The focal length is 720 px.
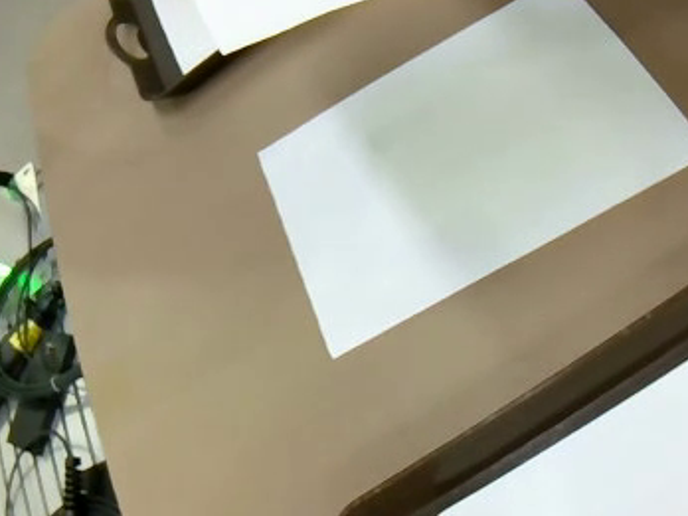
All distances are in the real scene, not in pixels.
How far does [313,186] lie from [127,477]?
0.896 feet

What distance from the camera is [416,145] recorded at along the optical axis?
1.757 ft

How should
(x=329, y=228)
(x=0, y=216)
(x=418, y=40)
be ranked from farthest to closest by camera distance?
(x=0, y=216) > (x=418, y=40) > (x=329, y=228)

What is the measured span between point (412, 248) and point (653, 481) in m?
0.228

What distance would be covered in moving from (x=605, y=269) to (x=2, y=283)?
76.2cm

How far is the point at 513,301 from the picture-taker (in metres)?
0.450

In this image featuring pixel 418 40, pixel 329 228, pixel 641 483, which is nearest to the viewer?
pixel 641 483

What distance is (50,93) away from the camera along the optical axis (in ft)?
2.682

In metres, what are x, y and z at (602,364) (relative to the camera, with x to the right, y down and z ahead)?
(0.149, 0.060, 0.390)

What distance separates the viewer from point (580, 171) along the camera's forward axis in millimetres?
467

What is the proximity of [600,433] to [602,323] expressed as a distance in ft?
0.231

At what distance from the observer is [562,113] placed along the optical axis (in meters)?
0.491

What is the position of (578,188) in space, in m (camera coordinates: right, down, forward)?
(0.156, -0.048, 0.461)

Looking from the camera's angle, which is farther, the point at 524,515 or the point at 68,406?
the point at 68,406

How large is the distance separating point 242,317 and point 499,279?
199mm

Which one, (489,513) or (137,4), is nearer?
(489,513)

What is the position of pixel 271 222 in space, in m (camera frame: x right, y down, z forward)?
(-0.057, -0.029, 0.567)

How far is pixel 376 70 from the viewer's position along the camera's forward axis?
58.7 centimetres

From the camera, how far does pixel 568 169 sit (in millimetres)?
471

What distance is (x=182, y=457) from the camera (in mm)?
514

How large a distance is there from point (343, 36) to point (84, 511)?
54.1cm

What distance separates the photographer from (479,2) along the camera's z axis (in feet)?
1.875

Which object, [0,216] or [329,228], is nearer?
[329,228]
